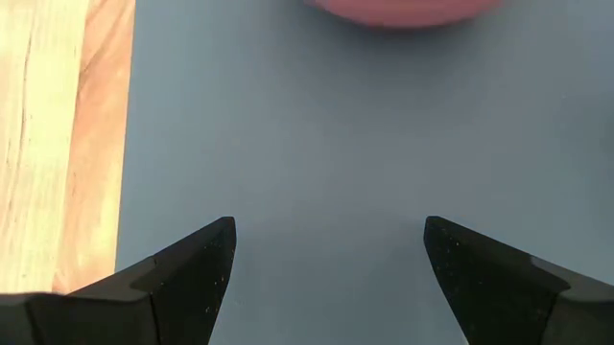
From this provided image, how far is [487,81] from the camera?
0.138 m

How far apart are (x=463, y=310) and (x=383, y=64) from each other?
10.6 centimetres

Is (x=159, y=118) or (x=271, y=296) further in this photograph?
(x=159, y=118)

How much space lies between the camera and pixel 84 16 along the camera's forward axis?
0.540 ft

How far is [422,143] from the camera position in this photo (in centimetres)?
13.2

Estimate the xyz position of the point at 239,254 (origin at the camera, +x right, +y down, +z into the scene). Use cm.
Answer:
(-2.7, 3.2, 12.6)

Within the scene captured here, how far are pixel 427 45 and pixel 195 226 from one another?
13.3 cm

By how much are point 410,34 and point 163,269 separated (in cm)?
14.3

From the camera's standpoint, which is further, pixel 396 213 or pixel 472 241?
pixel 396 213

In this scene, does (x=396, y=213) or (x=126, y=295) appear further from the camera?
(x=396, y=213)

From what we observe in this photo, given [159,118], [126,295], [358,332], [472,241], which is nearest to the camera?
[126,295]

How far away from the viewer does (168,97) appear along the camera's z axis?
147 millimetres

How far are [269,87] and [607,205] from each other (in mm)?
147

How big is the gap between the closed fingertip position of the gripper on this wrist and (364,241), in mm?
21

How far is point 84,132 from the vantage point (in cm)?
14.6

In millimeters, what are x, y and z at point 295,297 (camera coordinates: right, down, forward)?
(-4, 47, 120)

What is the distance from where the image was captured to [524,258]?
73mm

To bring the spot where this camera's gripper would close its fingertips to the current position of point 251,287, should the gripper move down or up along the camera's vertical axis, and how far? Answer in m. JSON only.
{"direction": "down", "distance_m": 0.026}

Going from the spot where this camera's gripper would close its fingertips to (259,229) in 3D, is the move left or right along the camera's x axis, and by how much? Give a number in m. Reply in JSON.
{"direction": "left", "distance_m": 0.029}

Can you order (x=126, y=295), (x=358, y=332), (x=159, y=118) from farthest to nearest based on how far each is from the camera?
(x=159, y=118) → (x=358, y=332) → (x=126, y=295)

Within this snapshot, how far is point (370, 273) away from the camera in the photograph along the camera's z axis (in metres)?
0.120

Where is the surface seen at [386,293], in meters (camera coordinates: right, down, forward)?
(0.031, 0.045, 0.118)

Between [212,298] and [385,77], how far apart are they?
0.378ft

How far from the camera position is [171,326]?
0.209ft

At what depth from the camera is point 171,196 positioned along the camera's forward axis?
13.4 cm

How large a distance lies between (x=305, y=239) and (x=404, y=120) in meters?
0.067

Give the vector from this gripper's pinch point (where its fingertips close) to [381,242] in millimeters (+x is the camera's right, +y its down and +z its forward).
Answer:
(19, 8, 14)
